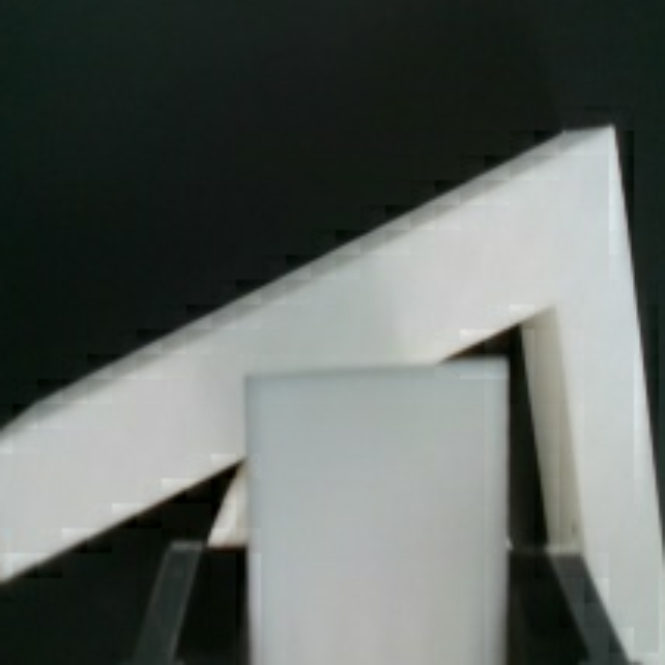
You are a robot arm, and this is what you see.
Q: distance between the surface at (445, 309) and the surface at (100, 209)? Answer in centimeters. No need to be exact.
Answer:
10 centimeters
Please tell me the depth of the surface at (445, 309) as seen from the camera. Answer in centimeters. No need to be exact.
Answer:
12 centimeters
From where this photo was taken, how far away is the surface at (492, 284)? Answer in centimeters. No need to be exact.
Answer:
12 centimeters
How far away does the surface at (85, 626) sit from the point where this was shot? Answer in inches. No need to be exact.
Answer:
7 inches
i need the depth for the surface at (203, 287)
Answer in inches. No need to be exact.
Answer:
6 inches
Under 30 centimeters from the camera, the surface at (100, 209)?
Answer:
yep
